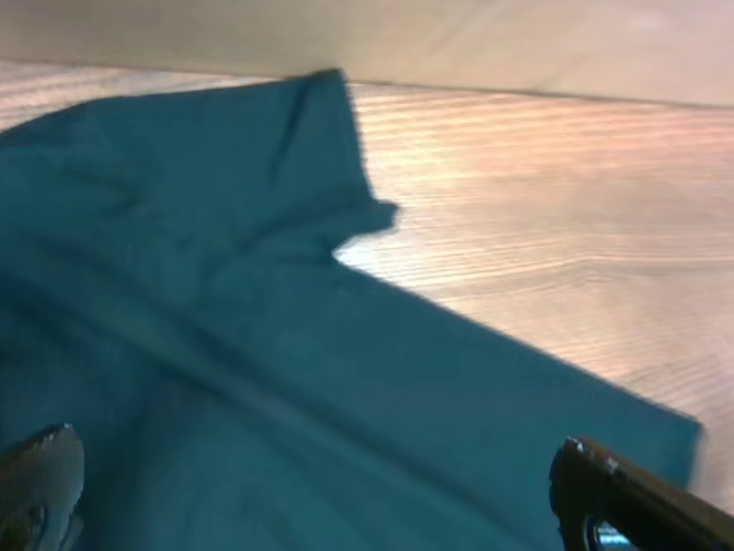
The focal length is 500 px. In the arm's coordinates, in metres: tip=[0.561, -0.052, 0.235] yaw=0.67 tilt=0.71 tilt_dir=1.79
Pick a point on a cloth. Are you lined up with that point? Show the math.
Cloth: at (120, 297)
Where the gripper would land if lowered vertically: (184, 389)
Gap right in the picture ~ -0.043 m
Gap up in the picture ~ 0.056 m
Picture right, in the arm's axes = (cos(yaw), sin(yaw)) = (cos(0.67), sin(0.67)) = (0.784, 0.621)
Picture up, in the arm's axes = (-sin(yaw), cos(yaw)) = (-0.621, 0.784)
Move = gap right * picture right + gap up * picture up = -0.043 * (0.784, 0.621) + 0.056 * (-0.621, 0.784) = (-0.068, 0.017) m
New position = tip + move = (0.561, -0.052) + (-0.068, 0.017) = (0.493, -0.035) m
Length of the move = sqrt((-0.068)**2 + 0.017**2) = 0.070 m
Lined up (within 0.02 m)? 0.070 >= 0.02, so no
